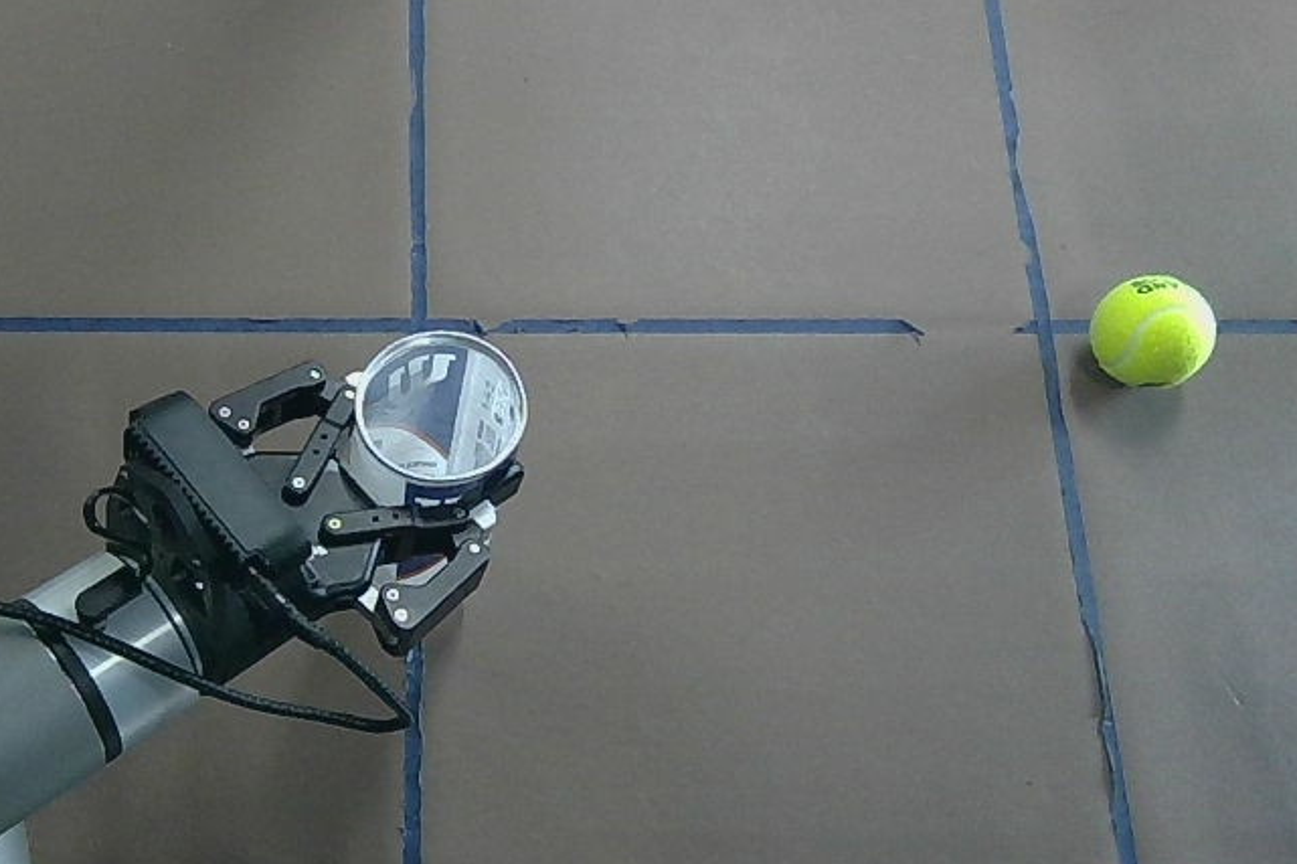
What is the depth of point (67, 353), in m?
0.89
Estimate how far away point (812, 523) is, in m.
0.85
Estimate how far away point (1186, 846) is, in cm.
78.8
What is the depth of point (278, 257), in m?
0.91
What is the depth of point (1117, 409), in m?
0.88
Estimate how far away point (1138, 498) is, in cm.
86.0
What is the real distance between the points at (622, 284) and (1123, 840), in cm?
43.8
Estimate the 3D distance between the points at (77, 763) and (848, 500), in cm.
50.6
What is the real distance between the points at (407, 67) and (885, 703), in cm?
52.2
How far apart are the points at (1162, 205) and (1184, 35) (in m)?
0.14
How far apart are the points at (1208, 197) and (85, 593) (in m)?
0.79
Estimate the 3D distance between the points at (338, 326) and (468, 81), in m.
0.21
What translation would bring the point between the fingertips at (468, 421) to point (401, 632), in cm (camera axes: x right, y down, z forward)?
-3.0, 9.4, -6.9
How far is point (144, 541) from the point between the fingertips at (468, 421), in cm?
18.5
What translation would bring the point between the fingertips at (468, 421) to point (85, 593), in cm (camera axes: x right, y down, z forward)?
-15.1, 7.3, -12.2
